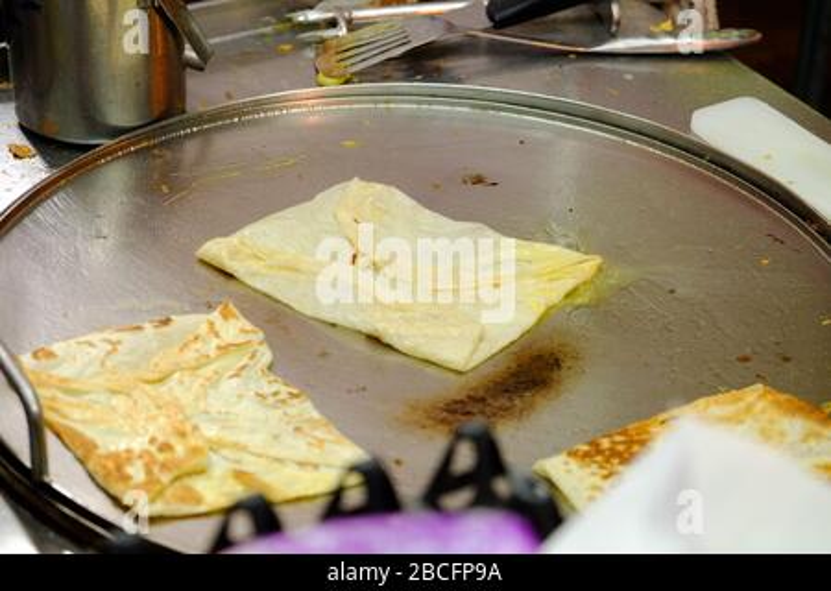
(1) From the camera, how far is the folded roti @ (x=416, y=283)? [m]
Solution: Roughly 0.936 metres.
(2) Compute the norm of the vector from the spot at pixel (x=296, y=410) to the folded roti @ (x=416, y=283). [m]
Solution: I get 0.119 metres.
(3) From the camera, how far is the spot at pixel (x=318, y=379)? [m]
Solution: The spot at pixel (x=318, y=379) sits about 0.876 metres away.
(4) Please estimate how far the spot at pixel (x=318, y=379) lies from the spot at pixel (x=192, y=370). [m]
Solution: About 0.059 metres apart.
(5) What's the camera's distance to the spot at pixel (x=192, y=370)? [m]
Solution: Estimated at 0.857 metres.
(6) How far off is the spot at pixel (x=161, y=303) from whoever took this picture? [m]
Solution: I'd say 0.916 metres.
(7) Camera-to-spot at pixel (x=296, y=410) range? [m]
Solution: It's about 0.846 metres away.
